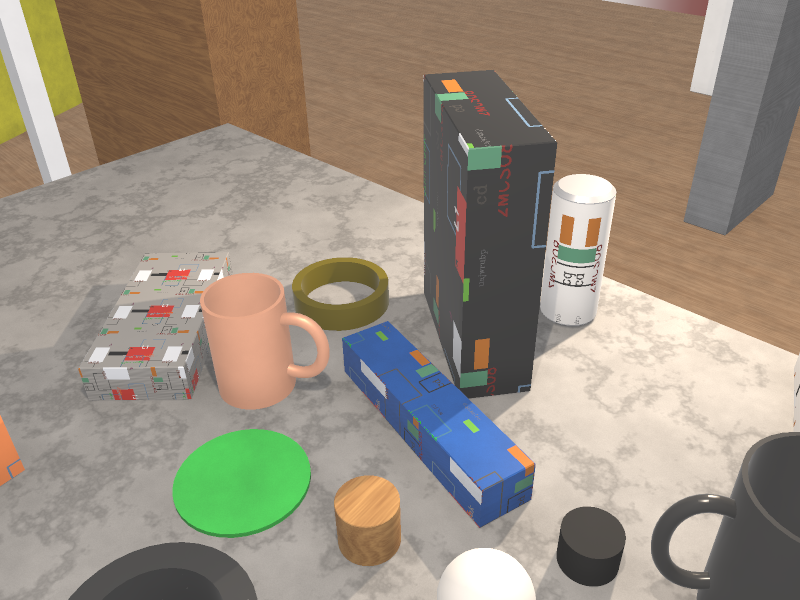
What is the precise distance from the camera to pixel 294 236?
0.830 meters

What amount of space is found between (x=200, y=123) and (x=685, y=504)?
1863 mm

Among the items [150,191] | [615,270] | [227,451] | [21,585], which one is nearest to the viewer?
[21,585]

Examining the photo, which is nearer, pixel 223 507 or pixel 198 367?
pixel 223 507

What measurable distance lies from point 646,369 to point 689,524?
16.3cm

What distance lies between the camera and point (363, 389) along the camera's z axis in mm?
602

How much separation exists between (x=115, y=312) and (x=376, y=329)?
9.36 inches

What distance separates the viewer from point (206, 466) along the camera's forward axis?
1.762 ft

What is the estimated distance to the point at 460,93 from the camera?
0.562m

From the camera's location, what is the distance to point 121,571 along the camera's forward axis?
1.357 feet

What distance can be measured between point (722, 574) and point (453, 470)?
0.574 ft

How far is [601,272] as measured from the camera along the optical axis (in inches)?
25.62

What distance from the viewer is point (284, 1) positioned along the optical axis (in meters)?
1.932

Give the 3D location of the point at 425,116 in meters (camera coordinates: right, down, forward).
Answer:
(0.022, -0.156, 0.616)

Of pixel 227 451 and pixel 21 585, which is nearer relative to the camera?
pixel 21 585

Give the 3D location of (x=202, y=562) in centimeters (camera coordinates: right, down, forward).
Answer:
(-11.4, 15.1, 41.8)

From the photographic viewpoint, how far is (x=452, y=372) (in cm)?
61.5
